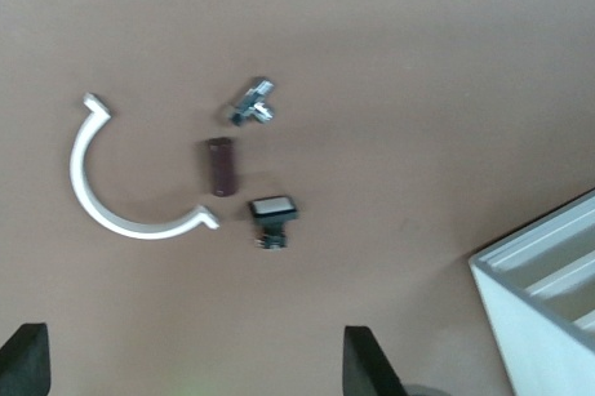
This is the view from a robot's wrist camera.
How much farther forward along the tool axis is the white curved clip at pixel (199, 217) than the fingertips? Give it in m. 0.397m
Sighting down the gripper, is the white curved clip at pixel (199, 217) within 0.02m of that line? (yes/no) No
